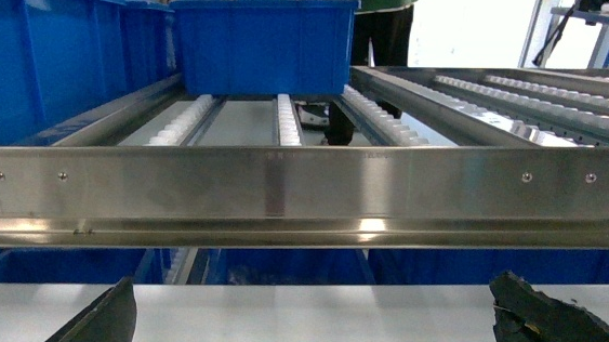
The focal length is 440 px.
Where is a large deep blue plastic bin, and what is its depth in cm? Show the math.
Location: (237, 51)
Edges: (181, 47), (349, 47)
Apparent span = 349 − 181 = 168 px
Actual span ≈ 32.0 cm
Distance = focal length × actual span ÷ apparent span = 440 × 32.0 ÷ 168 = 83.8 cm
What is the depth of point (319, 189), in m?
0.380
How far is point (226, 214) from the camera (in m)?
0.390
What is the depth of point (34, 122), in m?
0.487
